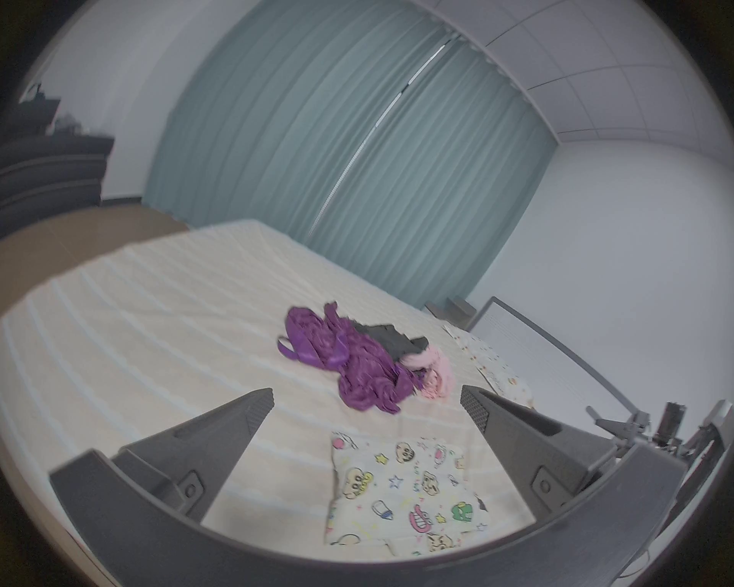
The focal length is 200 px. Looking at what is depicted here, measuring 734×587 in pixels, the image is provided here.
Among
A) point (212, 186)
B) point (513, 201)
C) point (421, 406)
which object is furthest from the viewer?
point (513, 201)

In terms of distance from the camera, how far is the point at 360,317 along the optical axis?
0.791 meters

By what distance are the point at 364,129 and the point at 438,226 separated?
3.208 feet

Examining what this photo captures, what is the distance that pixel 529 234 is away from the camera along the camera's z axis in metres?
1.499

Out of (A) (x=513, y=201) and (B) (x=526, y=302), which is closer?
(B) (x=526, y=302)

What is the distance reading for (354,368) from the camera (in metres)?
0.443

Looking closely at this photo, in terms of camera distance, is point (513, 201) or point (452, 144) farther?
point (513, 201)

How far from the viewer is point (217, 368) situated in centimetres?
27.9

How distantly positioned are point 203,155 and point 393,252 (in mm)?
1760

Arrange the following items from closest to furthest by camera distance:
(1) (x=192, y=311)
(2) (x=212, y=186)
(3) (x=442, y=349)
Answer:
1. (1) (x=192, y=311)
2. (3) (x=442, y=349)
3. (2) (x=212, y=186)

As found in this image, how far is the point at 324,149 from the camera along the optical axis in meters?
1.231

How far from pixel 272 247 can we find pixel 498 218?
1956 mm

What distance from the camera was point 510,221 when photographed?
5.457 feet

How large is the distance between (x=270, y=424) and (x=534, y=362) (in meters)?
1.528

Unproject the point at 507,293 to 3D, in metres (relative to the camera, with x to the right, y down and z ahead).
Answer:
(1.237, -0.002, 1.513)

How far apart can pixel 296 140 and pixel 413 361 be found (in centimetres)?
157.8

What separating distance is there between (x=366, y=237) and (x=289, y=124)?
1056mm

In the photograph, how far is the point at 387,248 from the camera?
1.619m

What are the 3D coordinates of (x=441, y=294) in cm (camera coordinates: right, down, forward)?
(75.2, 1.3, 189.3)

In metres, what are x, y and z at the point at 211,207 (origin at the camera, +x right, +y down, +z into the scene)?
(-1.227, -0.685, 1.250)

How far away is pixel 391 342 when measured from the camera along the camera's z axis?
53.8cm

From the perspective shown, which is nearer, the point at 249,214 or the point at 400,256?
the point at 249,214

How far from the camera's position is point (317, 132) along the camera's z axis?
116.8cm
